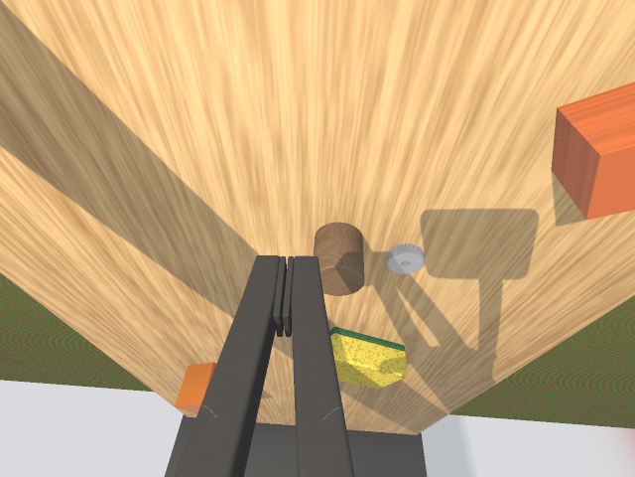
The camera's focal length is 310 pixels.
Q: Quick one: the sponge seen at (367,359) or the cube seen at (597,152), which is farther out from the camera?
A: Of the cube seen at (597,152) and the sponge seen at (367,359), the more remote from the camera is the sponge.
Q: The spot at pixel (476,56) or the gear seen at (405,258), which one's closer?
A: In the depth comparison of the gear seen at (405,258) and the spot at pixel (476,56), the closer one is the spot at pixel (476,56).
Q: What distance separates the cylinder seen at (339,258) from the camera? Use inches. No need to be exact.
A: The camera is separated from the cylinder seen at (339,258) by 7 inches.
